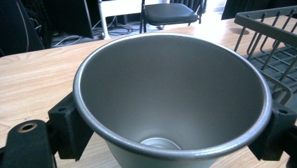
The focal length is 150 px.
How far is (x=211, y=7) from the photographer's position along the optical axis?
2.323m

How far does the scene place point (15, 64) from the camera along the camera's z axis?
27.8cm

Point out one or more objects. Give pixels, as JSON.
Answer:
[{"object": "metal cup", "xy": [172, 102]}]

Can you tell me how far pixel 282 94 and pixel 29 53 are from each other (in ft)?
1.389

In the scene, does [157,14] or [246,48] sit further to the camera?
[157,14]

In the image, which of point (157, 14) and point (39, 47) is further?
point (39, 47)

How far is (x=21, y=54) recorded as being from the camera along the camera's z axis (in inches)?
12.12

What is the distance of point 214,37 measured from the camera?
1.219 feet

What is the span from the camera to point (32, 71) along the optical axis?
26.2 centimetres

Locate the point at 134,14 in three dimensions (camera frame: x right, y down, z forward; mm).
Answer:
(-192, -929, 2017)

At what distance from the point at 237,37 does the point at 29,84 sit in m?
0.441

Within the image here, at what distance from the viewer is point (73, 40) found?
1.730 meters

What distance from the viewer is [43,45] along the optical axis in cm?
134.8

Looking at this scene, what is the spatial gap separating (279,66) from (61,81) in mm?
320

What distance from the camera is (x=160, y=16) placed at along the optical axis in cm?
100.9

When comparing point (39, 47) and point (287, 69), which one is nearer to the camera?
point (287, 69)

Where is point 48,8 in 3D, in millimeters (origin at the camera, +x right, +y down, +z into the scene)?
(-1039, -780, 1557)

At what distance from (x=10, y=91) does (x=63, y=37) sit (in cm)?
184.2
